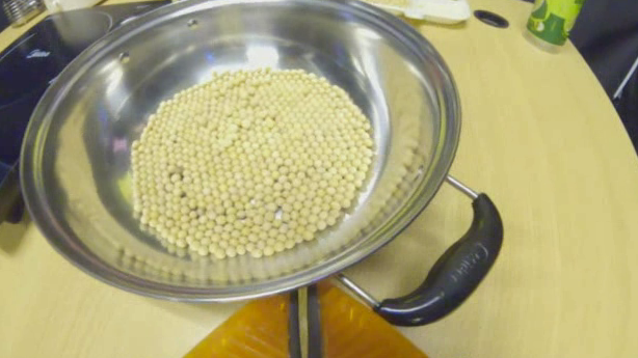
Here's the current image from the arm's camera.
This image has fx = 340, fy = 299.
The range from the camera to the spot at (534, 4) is 0.325 metres.
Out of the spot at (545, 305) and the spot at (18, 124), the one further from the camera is the spot at (18, 124).
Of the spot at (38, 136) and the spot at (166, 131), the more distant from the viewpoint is the spot at (166, 131).
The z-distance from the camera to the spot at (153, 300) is 0.186 metres.
